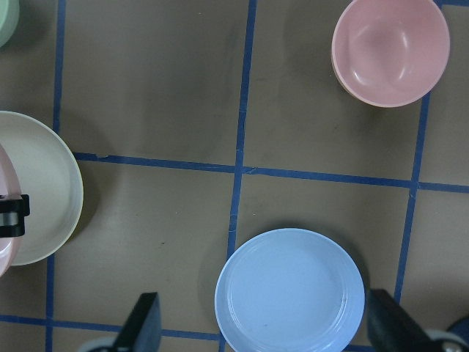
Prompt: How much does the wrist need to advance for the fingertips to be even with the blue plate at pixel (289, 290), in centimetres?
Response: Approximately 30.1 centimetres

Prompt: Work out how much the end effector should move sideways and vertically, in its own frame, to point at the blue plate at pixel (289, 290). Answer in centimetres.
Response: Right by 6.2 centimetres, then down by 13.5 centimetres

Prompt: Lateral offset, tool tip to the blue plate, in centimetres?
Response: Right by 6.2 centimetres

